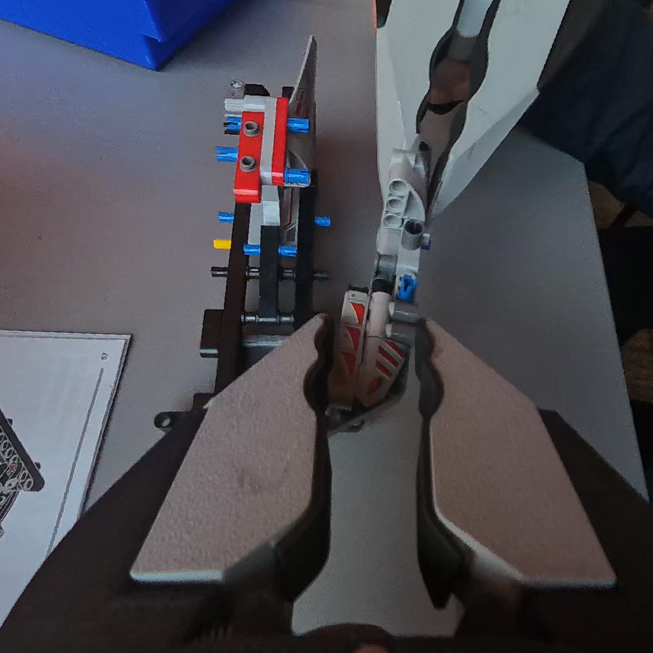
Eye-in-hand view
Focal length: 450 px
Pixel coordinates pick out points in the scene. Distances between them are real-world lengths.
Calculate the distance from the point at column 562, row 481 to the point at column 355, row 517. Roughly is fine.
13 centimeters
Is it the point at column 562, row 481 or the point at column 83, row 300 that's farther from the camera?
the point at column 83, row 300
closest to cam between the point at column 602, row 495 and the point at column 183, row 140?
the point at column 602, row 495
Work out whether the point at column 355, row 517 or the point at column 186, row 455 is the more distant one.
the point at column 355, row 517
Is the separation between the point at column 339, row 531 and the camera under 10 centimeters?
no
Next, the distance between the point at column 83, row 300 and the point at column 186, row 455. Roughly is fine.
19 centimeters
